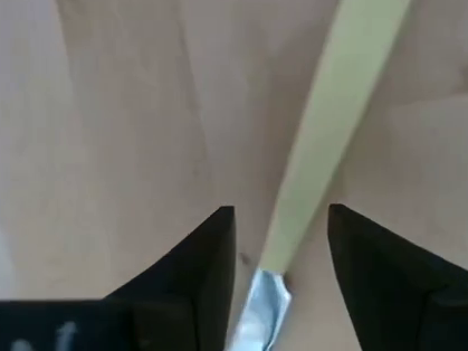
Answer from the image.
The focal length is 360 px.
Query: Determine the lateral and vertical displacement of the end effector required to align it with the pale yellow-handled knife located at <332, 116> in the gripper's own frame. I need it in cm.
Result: right 1.5 cm; up 2.9 cm
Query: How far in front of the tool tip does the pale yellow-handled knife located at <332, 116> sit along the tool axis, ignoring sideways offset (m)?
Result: approx. 0.007 m
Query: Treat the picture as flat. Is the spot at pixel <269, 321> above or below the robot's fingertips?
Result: below
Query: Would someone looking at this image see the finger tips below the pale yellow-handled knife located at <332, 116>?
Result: yes
